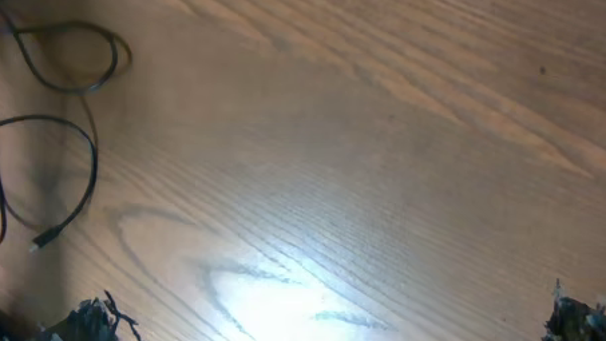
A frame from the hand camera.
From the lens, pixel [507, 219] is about 34 cm away.
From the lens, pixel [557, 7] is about 33 cm away.
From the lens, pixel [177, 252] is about 42 cm away.
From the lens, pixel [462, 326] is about 35 cm away.
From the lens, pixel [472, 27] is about 35 cm away.
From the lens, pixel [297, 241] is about 39 cm away.
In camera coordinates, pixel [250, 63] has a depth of 41 cm.
